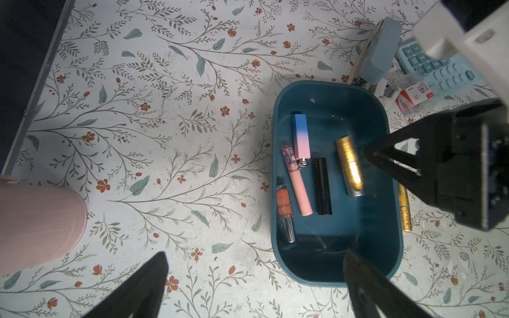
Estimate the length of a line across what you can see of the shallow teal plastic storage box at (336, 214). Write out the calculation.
True size ≈ 24.5 cm
Edges: (334, 83), (338, 286)
Apparent size = √((338 - 334)² + (286 - 83)²) = 203 px
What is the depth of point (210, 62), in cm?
31.8
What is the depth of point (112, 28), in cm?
31.3
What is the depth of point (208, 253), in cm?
25.4
